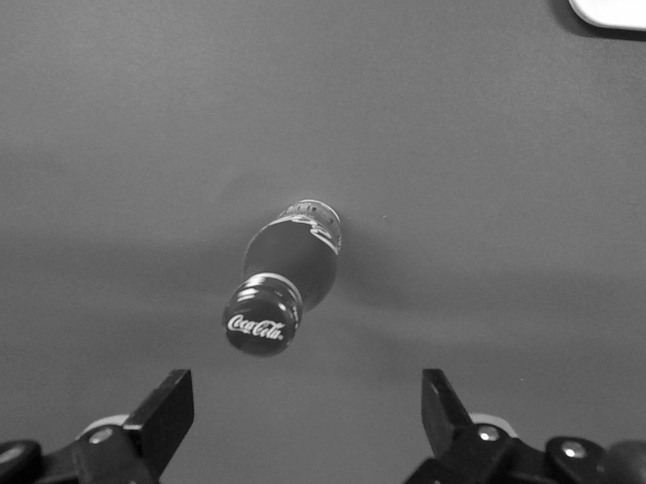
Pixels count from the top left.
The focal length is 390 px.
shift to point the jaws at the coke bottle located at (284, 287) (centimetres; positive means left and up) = (1, 4)
